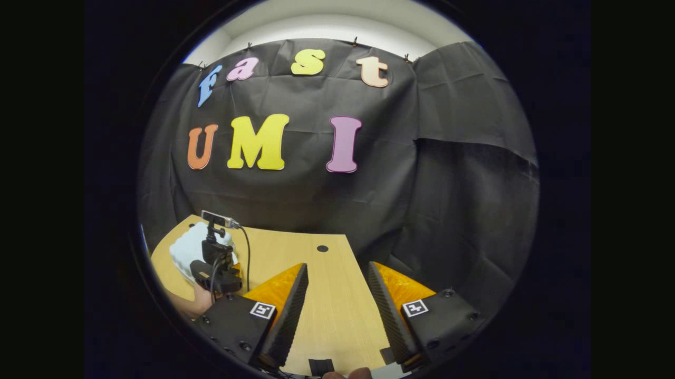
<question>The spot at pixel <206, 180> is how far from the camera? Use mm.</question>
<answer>736 millimeters</answer>
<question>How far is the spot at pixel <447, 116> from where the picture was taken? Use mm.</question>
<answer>646 millimeters</answer>
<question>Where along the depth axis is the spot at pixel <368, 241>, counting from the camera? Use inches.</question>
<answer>37.8 inches</answer>
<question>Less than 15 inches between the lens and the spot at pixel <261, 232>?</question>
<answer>no</answer>
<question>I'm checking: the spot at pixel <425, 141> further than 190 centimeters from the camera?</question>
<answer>no</answer>
